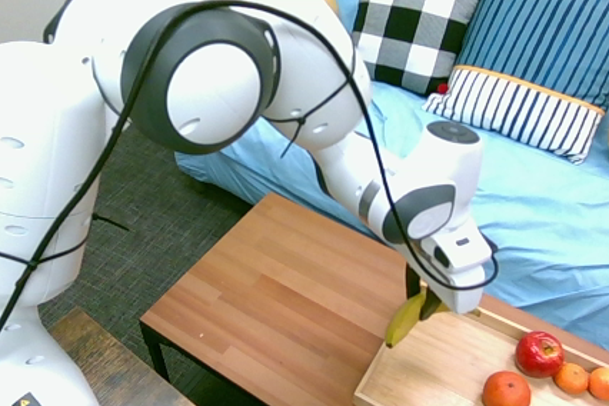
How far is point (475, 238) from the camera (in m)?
0.802
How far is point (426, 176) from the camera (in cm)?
71.7
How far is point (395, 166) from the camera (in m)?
0.740
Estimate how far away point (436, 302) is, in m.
0.923
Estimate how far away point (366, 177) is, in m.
0.745
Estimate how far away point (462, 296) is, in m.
0.809
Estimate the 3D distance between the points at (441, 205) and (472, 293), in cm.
17.0
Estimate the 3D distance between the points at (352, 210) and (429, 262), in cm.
17.4
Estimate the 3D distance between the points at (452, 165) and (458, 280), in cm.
17.0
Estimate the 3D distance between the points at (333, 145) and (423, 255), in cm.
38.0
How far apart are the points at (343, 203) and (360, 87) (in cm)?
27.0
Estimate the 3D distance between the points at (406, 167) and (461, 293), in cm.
20.7
